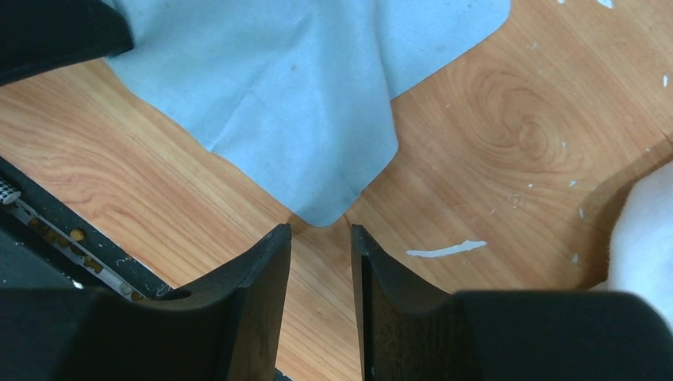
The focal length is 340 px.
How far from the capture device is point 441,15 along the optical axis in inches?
4.75

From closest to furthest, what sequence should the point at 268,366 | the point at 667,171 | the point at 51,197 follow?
1. the point at 268,366
2. the point at 667,171
3. the point at 51,197

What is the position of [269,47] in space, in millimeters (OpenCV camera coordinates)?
(-24, -54, 130)

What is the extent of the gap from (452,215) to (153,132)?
133mm

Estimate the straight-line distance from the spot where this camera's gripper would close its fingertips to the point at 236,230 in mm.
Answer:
39

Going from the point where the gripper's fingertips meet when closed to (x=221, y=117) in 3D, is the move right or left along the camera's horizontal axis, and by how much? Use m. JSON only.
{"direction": "left", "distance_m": 0.040}

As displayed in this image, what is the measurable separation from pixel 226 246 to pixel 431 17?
0.13 metres

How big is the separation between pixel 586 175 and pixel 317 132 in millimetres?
109

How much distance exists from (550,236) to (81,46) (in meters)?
0.19

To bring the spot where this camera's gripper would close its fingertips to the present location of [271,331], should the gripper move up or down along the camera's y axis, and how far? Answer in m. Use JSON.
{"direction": "down", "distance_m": 0.024}

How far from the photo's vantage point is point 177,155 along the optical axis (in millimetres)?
148

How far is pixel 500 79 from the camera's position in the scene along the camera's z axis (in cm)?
12.7

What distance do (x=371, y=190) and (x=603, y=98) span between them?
9.3 centimetres

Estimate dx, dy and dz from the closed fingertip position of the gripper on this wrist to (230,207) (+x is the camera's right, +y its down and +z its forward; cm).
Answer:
(-4.0, -1.1, 0.5)

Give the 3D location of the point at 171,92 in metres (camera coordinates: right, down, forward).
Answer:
(-0.066, -0.039, 0.138)

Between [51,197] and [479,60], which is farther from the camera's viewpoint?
[51,197]

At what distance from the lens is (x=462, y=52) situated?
0.12 metres

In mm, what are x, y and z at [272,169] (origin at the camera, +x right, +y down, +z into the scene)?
(-26, -8, 145)

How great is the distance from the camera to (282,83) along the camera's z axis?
0.13m

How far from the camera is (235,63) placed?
0.13 m

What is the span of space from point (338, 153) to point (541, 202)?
3.39 inches

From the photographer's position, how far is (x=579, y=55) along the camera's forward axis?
12.2cm

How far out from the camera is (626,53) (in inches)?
4.73

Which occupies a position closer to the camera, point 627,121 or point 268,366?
point 268,366

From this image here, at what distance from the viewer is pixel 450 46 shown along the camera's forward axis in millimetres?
124

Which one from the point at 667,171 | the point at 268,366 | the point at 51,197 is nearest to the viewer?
the point at 268,366
